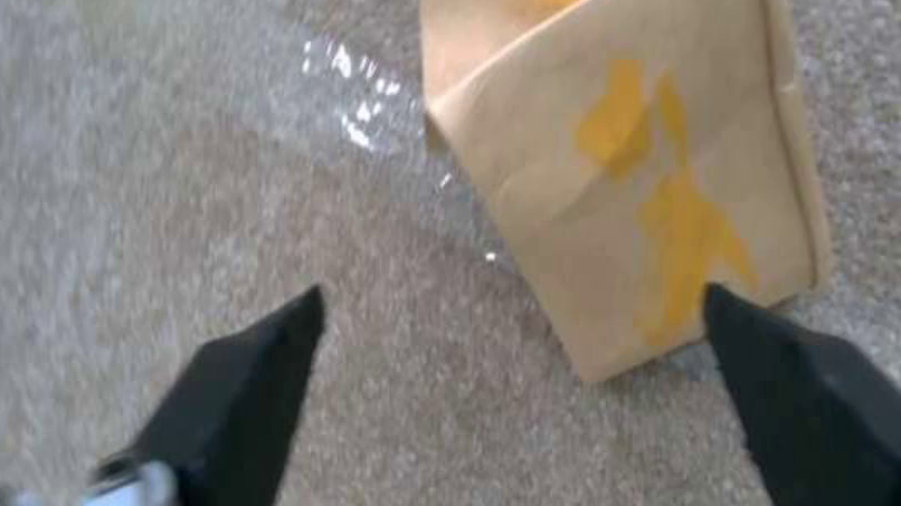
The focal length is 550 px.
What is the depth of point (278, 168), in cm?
24.3
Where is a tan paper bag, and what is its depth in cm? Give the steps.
Pixel: (629, 137)
Edges: (458, 157), (802, 97)
Size in pixels = sqrt((802 - 458)^2 + (157 - 97)^2) = 349 px
Real size ≈ 8.1 cm
Depth = focal length * real size / size in pixels = 550 * 8.1 / 349 = 12.8 cm
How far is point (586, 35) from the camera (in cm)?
12.6
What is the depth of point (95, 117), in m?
0.28
